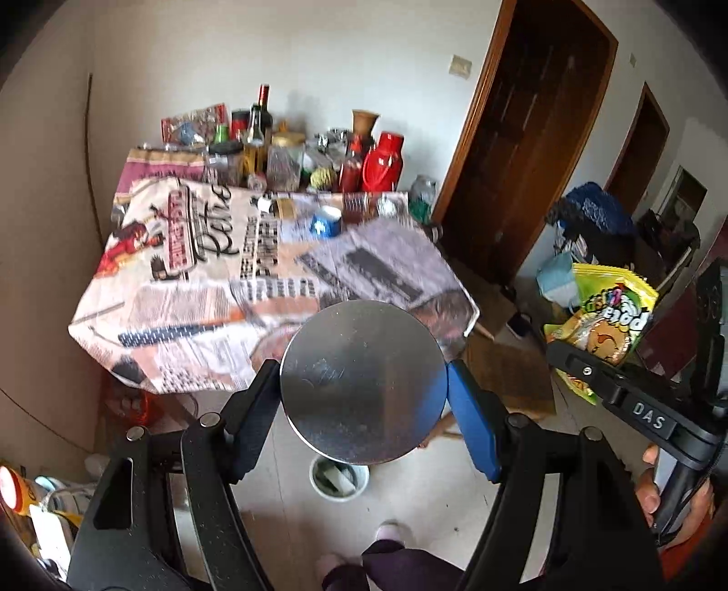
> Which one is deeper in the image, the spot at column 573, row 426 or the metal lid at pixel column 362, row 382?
the spot at column 573, row 426
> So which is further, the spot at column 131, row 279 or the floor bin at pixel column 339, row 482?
the floor bin at pixel column 339, row 482
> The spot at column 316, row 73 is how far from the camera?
26.6 in
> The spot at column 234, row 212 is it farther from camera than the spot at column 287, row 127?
no
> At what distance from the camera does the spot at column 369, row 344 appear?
4.4 in
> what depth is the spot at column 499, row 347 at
32.4 in
